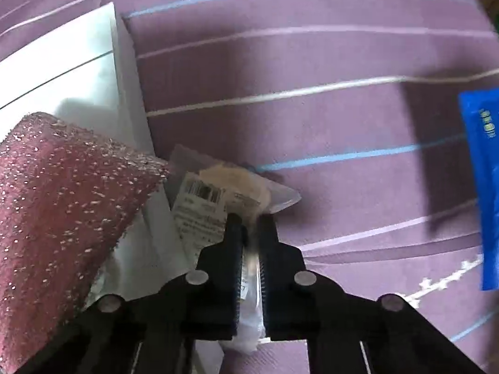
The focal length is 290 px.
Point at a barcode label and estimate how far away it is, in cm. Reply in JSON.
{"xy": [207, 192], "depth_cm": 13.4}
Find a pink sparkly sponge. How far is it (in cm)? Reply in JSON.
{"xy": [55, 198], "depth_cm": 6.9}
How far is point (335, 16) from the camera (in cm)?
17.6
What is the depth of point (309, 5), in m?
0.179
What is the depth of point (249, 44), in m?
0.167
